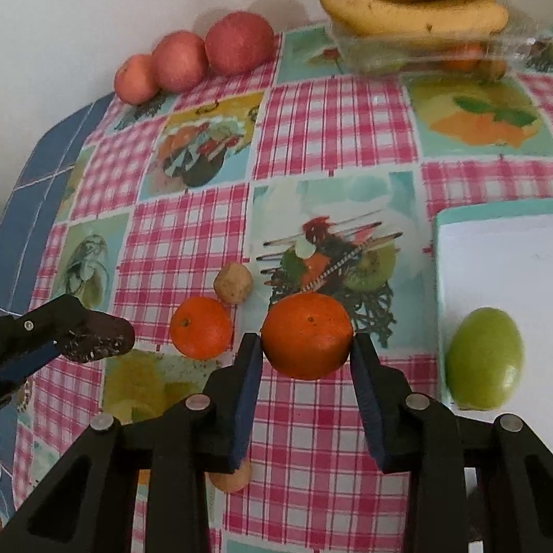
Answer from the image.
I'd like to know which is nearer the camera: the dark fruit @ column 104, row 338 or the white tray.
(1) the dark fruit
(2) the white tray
1
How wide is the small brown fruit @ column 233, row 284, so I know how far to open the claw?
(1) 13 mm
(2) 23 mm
2
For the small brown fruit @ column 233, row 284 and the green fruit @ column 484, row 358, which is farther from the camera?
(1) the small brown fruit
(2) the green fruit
1
